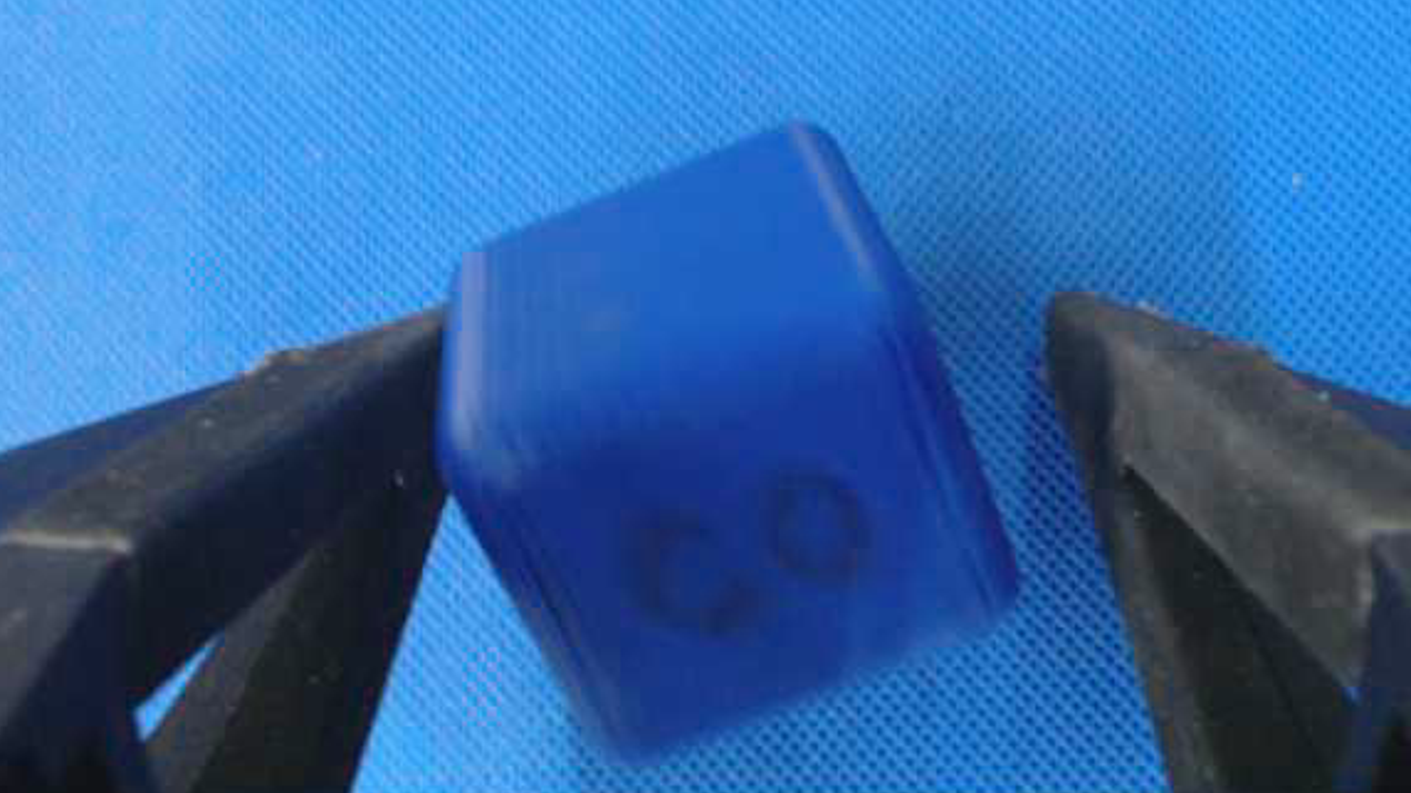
width of the blue block at (710, 463) = 3.8cm
the blue block at (710, 463) depth value = 12.2cm
